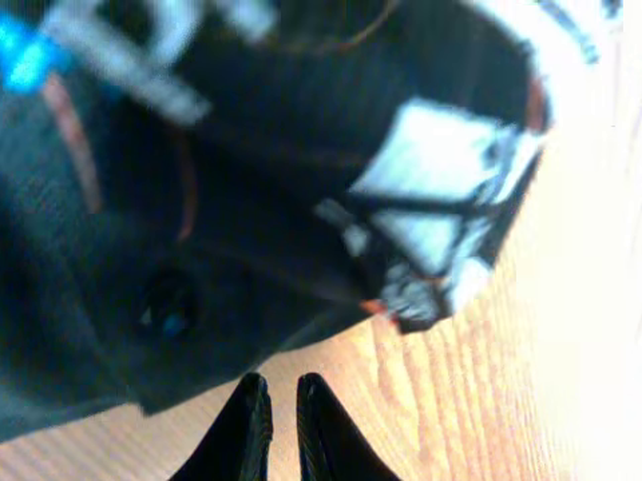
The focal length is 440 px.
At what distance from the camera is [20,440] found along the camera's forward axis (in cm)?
17.1

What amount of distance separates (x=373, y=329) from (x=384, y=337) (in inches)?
0.41

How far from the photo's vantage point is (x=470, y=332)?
0.938ft

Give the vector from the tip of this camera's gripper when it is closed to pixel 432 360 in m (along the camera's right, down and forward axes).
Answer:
(0.078, 0.041, 0.183)

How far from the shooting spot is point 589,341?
1.186ft

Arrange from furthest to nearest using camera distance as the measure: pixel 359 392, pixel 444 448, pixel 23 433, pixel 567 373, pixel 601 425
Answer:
pixel 601 425, pixel 567 373, pixel 444 448, pixel 359 392, pixel 23 433

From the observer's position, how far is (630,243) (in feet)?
1.11

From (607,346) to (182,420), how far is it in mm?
351

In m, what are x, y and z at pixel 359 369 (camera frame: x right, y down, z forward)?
(0.021, 0.074, 0.250)

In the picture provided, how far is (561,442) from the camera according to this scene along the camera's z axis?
15.82 inches

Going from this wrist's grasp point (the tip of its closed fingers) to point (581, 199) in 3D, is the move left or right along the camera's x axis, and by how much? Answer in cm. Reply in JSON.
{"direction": "right", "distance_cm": 17.6}

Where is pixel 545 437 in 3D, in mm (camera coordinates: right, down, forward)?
(190, 168, 384)

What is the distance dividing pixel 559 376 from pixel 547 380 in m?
0.01

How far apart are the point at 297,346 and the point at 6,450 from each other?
0.443 ft

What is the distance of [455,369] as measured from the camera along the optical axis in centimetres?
29.2

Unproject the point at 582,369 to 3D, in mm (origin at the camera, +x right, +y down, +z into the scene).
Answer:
(213, 106, 373)

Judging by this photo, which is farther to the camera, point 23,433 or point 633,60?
point 633,60

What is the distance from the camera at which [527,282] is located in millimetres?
297

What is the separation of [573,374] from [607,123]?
8.02 inches

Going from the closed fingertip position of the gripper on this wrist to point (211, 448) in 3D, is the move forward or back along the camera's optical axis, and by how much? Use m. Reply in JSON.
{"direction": "back", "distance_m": 0.035}

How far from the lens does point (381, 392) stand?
0.27 metres

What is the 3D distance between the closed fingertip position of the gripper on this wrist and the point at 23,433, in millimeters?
148

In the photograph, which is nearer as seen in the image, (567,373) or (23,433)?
(23,433)

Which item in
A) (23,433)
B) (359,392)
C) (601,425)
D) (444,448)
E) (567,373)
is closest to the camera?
(23,433)

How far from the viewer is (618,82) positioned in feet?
0.89

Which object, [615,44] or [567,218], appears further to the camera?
[567,218]

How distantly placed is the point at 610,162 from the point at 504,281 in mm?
104
